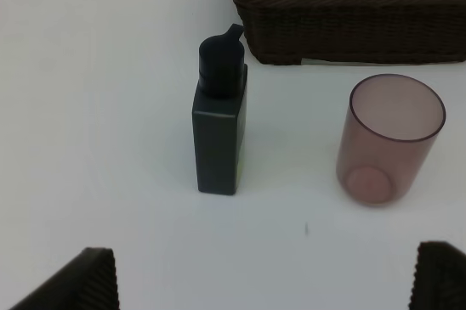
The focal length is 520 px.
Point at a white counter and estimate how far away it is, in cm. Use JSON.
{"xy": [85, 57], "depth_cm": 55.3}
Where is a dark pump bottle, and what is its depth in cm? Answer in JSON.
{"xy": [219, 133], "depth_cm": 37.7}
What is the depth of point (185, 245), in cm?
41.1
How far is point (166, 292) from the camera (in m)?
0.386
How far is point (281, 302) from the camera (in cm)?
38.2
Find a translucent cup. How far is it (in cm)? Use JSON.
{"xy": [389, 140], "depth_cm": 35.9}
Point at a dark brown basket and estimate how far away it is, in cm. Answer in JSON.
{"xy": [356, 22], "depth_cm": 49.3}
